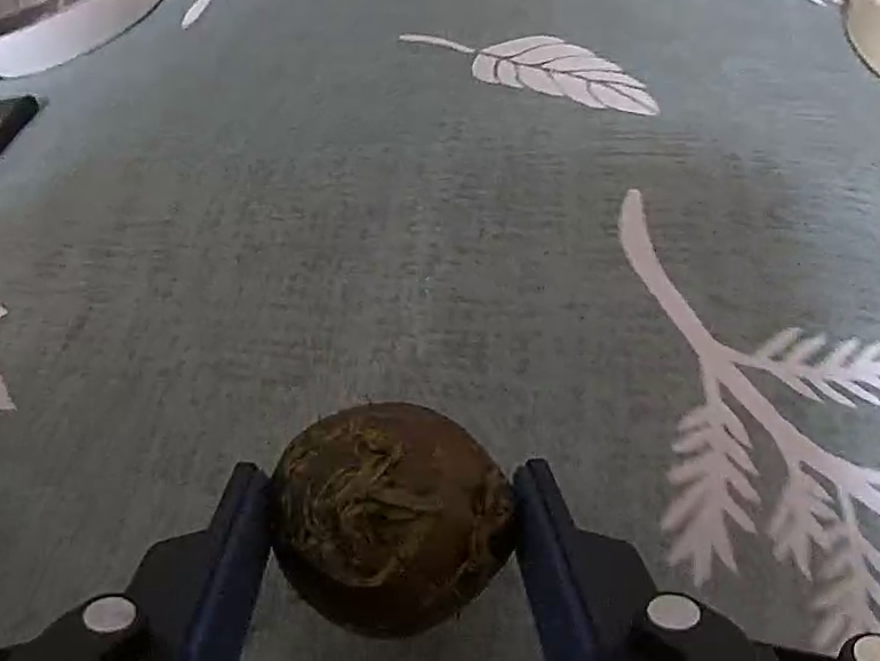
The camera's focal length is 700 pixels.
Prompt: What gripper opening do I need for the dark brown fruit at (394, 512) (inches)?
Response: 1.5

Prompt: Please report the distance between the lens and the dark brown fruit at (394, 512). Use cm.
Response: 10.5

